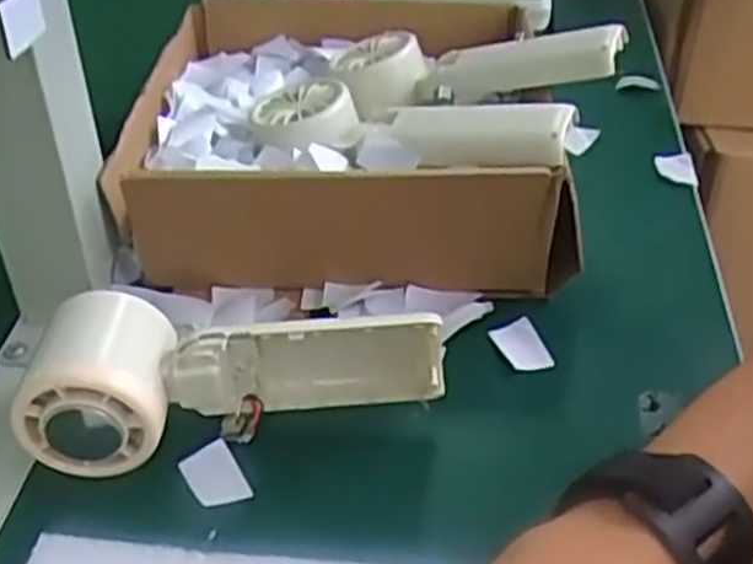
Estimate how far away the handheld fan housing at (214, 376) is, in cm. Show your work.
Edges: (20, 384), (444, 384)
Real span ~ 17.2 cm
Apparent span = 444 - 20 = 424 px
Focal length ~ 920 px
Distance = focal length * real span / apparent span = 920 * 17.2 / 424 = 37.3 cm
